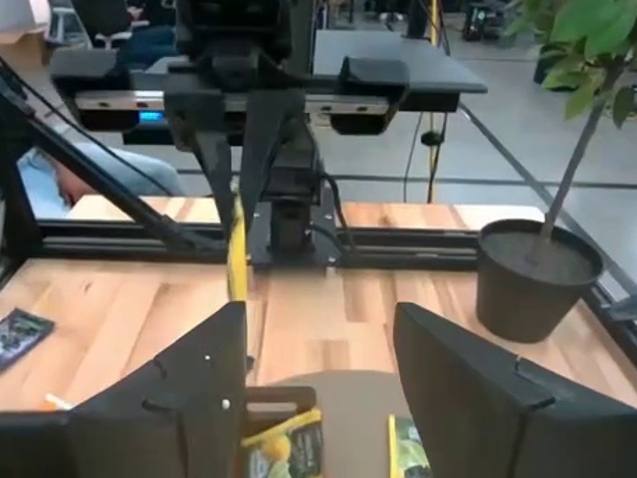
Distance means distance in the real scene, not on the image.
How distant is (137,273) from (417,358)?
0.55 m

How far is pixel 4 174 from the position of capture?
52.4 centimetres

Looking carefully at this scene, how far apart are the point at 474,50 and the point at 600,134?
7.842 feet

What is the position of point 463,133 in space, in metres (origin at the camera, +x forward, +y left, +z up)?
(3.546, -1.097, 0.808)

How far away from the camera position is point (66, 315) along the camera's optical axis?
1.646ft

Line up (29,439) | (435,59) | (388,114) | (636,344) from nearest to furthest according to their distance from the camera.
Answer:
(29,439), (388,114), (636,344), (435,59)

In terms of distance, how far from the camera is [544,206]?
2.61 metres

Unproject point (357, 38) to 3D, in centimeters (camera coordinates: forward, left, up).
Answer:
(126.0, -10.5, 55.3)

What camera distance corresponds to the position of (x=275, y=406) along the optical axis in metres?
0.36

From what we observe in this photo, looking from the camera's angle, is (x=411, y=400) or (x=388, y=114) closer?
(x=411, y=400)

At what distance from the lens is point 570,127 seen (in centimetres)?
373.2

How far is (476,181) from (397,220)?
2314 mm

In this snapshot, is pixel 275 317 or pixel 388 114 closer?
pixel 388 114

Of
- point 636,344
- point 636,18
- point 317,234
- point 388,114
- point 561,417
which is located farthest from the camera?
point 317,234

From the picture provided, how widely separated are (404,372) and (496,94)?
4915mm

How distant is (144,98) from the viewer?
231mm

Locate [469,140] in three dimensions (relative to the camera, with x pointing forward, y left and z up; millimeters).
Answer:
(3436, -1104, 730)

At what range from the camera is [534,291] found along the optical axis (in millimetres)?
454

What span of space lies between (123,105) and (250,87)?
0.07 m

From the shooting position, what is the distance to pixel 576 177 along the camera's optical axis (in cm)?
294.6

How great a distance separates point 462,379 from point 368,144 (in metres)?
3.27

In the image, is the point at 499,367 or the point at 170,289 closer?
the point at 499,367

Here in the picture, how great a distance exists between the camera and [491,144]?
3397 millimetres
